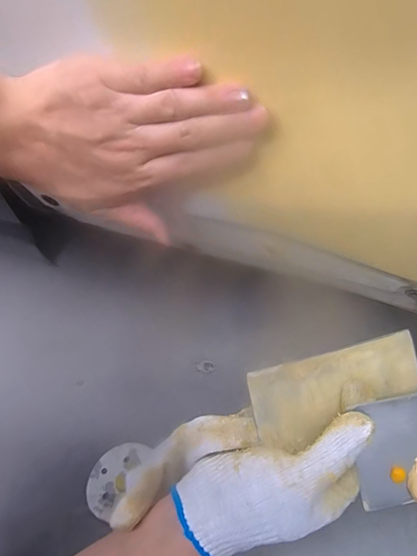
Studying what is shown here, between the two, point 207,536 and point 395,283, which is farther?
point 395,283

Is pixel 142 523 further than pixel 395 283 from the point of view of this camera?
No

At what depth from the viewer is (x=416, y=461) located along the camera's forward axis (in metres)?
0.238

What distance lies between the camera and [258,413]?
0.839 ft

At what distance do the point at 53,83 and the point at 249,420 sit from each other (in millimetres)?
250

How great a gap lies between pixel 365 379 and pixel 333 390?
2.7cm

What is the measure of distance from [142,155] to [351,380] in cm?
21.6

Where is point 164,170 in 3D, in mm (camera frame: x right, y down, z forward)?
(-28, -73, 291)

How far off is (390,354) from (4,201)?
43.8 centimetres

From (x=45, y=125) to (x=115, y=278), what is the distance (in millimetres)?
702

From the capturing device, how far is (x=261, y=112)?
24.7 cm

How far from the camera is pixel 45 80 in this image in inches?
10.92

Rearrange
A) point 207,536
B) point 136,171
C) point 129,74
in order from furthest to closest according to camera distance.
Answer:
point 136,171
point 129,74
point 207,536

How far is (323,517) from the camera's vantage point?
229 mm

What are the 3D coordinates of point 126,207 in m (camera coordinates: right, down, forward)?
(-0.060, -0.051, 0.321)

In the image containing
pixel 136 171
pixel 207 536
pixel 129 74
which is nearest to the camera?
pixel 207 536

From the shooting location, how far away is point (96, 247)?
98.0 cm

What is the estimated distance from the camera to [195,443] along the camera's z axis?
28.0 cm

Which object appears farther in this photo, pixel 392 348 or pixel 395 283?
pixel 395 283

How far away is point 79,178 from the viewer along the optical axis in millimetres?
298

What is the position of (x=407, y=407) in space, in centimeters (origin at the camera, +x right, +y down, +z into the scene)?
(13.7, 8.9, 24.3)

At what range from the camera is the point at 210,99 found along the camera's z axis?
254 millimetres

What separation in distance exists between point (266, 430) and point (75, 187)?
0.219 meters
